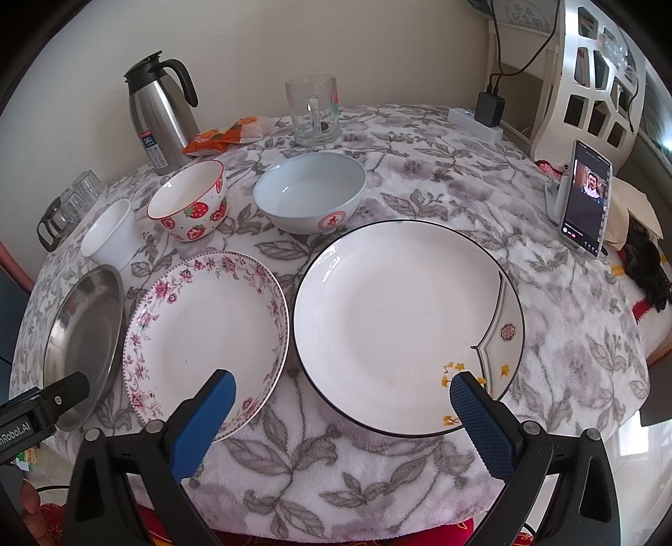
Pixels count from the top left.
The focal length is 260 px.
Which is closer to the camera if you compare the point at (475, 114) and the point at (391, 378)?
The point at (391, 378)
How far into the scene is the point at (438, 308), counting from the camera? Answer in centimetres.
21.0 cm
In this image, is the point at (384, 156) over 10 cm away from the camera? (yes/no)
Yes
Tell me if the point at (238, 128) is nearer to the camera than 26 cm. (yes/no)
No
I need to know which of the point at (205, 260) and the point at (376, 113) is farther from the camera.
The point at (376, 113)
